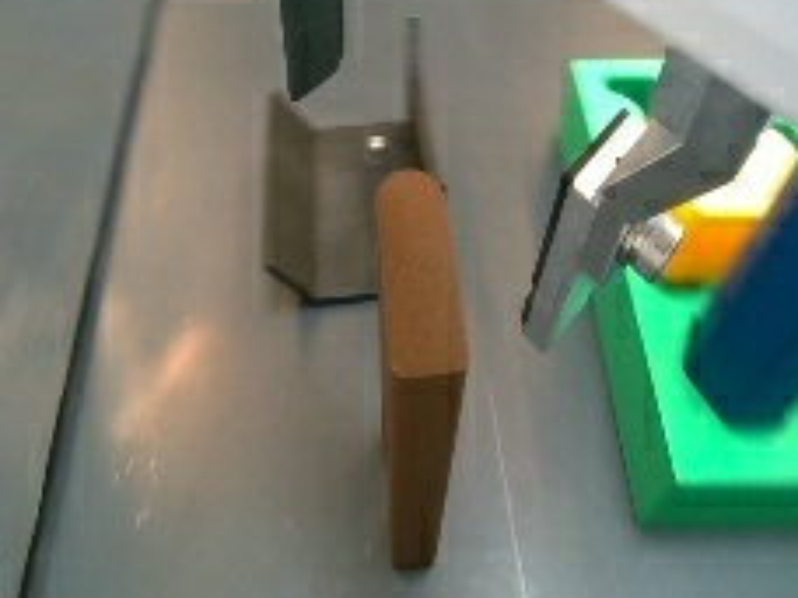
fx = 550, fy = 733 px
| the tall brown block at x=421, y=316 width, estimated | 0.9 inches |
